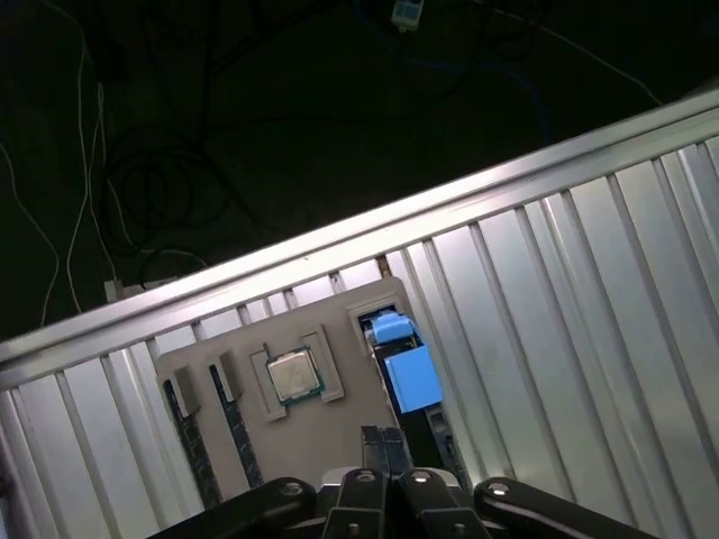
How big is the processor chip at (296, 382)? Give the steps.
Real size ≈ 3.5 cm
Edges: (287, 354), (301, 398)
Size in pixels = sqrt((301 - 287)^2 + (398 - 354)^2) = 46 px
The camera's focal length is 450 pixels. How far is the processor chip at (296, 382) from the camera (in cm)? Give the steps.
Distance from the camera = focal length * real size / size in pixels = 450 * 3.5 / 46 = 34.2 cm
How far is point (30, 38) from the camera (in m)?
1.212
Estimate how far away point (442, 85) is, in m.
1.191
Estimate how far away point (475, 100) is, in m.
1.191
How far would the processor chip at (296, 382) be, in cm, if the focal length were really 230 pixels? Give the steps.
Distance from the camera = focal length * real size / size in pixels = 230 * 3.5 / 46 = 17.5 cm
